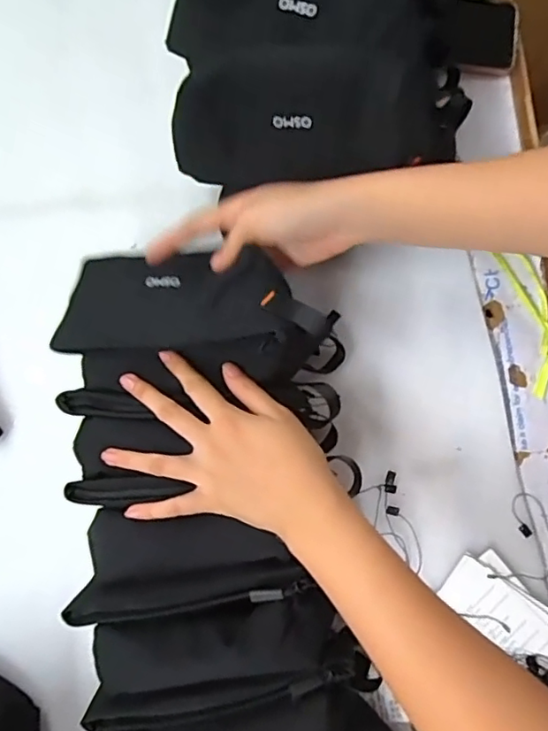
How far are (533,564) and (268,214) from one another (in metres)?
0.36

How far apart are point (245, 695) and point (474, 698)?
0.18m

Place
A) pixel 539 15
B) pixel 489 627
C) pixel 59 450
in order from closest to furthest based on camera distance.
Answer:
1. pixel 489 627
2. pixel 59 450
3. pixel 539 15

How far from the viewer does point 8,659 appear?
0.48 meters

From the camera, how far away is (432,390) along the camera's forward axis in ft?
1.68

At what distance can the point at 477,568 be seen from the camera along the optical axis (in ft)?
1.54

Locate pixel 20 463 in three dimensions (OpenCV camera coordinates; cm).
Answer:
(-22.8, 8.8, 51.5)

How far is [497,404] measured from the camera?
1.645 feet

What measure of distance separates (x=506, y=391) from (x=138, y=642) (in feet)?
1.19

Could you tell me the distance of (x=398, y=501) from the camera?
48.8 cm

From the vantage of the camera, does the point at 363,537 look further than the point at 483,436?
No

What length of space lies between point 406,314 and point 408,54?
0.22m

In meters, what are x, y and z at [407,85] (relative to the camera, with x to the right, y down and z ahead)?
(0.088, -0.183, 0.374)

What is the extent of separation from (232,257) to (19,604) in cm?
34.9

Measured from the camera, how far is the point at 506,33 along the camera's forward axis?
1.818 ft

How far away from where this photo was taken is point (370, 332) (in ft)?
1.72

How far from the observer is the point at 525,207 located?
34.8cm

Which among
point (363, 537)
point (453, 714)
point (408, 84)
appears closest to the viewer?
point (453, 714)

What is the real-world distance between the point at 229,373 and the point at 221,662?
198 millimetres

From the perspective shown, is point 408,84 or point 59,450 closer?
point 408,84

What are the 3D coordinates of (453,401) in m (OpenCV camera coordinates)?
(0.160, 0.032, 0.507)

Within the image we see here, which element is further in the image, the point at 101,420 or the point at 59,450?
the point at 59,450

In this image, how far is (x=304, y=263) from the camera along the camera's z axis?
44.5 cm
